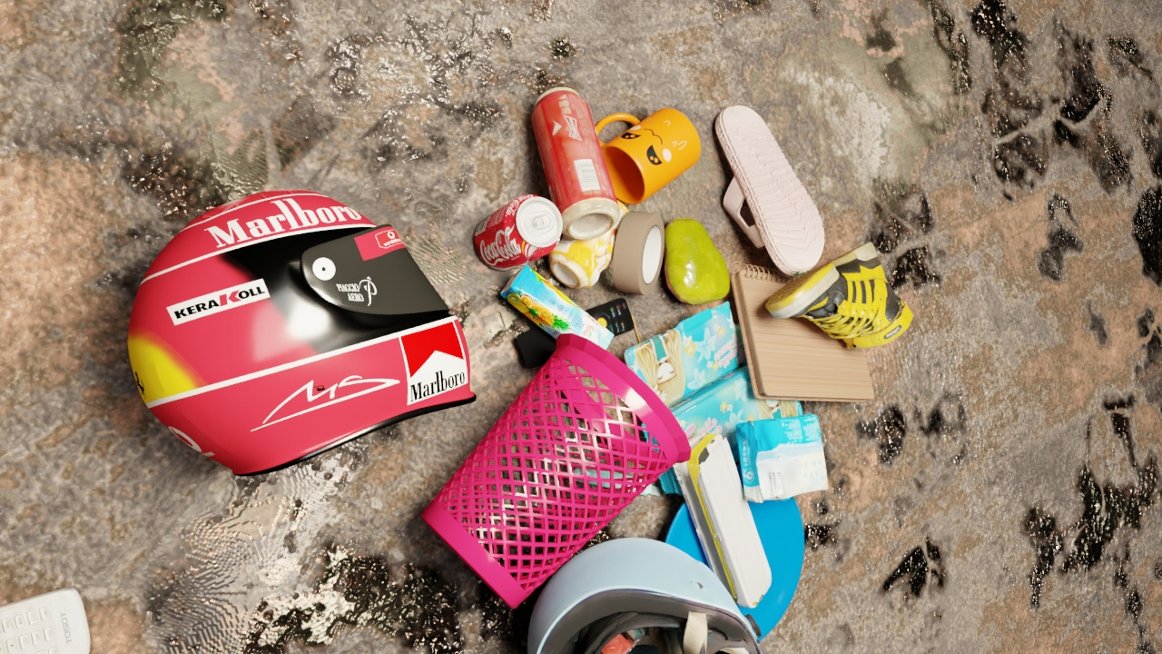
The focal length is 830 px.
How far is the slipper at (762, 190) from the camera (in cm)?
105.8
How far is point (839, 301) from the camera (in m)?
0.973
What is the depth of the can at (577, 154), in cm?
90.1
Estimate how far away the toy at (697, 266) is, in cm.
100.3
